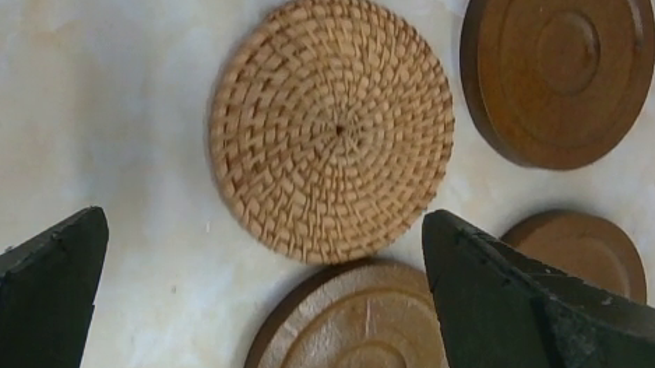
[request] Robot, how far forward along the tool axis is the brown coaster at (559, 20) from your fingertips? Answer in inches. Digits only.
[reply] 5
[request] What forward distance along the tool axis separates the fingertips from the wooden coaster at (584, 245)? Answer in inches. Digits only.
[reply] 2
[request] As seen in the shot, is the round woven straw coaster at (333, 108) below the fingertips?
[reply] no
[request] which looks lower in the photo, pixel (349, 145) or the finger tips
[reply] the finger tips
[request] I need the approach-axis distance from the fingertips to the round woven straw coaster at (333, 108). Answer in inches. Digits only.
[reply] 3
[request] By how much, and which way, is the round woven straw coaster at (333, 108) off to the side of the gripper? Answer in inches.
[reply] right 1
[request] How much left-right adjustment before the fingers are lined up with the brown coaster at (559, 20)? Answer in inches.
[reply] right 5
